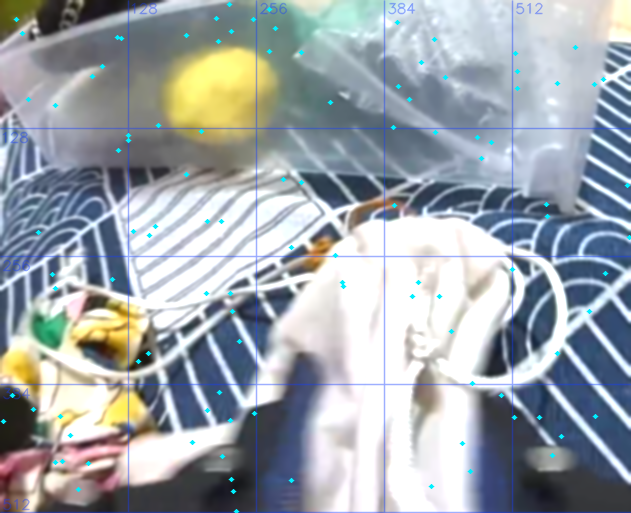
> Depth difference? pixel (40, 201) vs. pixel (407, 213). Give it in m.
0.072m
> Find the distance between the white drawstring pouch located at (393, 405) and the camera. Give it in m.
0.086m
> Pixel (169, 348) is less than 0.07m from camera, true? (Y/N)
N
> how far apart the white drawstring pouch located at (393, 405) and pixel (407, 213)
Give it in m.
0.077m
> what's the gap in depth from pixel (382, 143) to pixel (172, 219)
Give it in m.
0.030m
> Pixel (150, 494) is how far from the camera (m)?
0.072m
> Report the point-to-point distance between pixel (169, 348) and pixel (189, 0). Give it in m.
0.106m
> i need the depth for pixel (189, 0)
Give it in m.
0.127m
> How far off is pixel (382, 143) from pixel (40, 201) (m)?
0.180m
